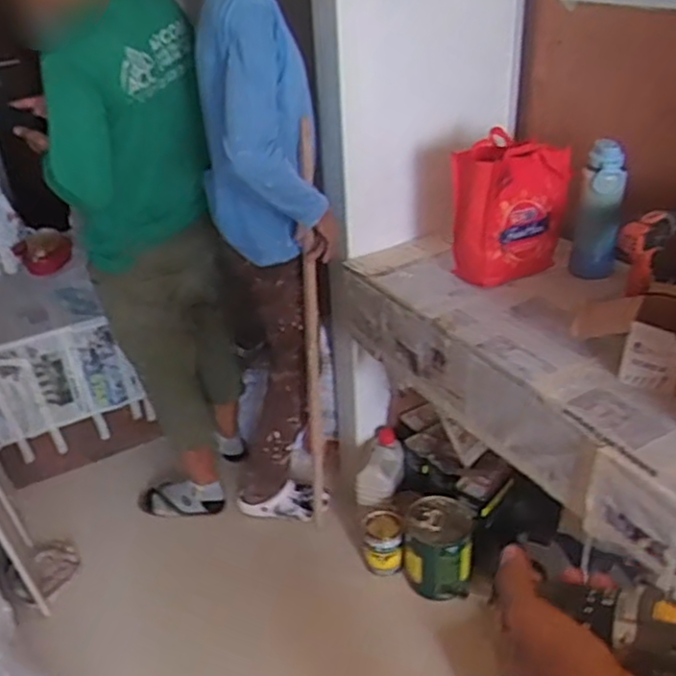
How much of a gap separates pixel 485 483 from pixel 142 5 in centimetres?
126.6

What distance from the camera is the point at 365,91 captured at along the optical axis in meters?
1.68

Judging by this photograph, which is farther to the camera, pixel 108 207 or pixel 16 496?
pixel 16 496

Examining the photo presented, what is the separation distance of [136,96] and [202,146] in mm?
185

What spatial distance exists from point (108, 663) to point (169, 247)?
943 mm

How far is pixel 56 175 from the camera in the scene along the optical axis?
1.43 m

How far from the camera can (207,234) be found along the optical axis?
168.1cm

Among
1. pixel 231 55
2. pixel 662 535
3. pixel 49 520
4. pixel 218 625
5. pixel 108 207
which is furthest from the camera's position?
pixel 49 520

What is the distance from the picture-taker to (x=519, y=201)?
1.35 meters

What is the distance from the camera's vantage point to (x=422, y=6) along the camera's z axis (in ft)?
4.83

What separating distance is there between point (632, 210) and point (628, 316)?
48.9 centimetres

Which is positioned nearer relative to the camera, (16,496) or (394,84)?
(394,84)

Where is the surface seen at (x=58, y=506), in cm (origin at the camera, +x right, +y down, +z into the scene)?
(-81.8, 49.2, 205.1)

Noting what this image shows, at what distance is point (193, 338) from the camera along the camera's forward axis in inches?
72.17

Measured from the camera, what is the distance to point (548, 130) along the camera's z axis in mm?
1531

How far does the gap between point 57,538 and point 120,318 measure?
0.74 m

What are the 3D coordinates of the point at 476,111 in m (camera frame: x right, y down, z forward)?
(0.324, -0.528, 1.639)

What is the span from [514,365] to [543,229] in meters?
0.35

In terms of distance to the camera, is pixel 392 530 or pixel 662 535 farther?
pixel 392 530

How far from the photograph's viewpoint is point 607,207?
1.34 metres

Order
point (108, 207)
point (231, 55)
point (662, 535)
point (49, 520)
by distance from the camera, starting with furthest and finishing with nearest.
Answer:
point (49, 520), point (108, 207), point (231, 55), point (662, 535)

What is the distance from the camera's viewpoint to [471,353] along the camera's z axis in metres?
1.28

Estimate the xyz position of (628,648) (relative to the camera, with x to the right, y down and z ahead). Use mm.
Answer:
(181, 193, 437)
